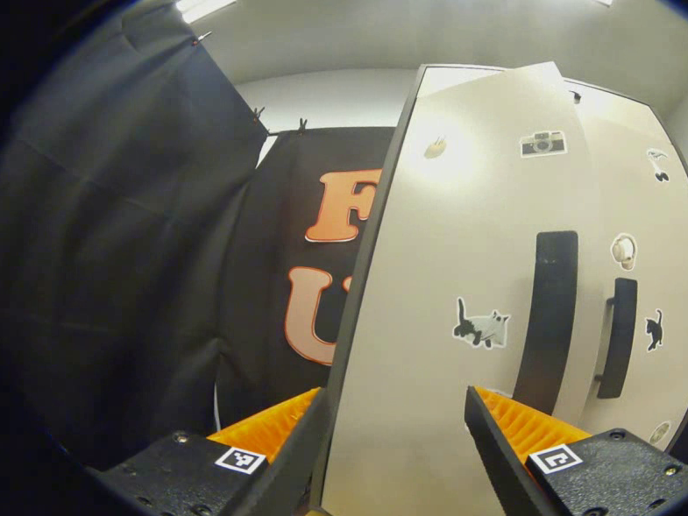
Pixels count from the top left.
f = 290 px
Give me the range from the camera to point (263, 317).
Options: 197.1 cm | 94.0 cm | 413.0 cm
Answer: 94.0 cm
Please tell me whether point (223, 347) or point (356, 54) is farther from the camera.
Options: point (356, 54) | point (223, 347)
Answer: point (356, 54)
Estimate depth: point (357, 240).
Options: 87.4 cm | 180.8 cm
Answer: 87.4 cm
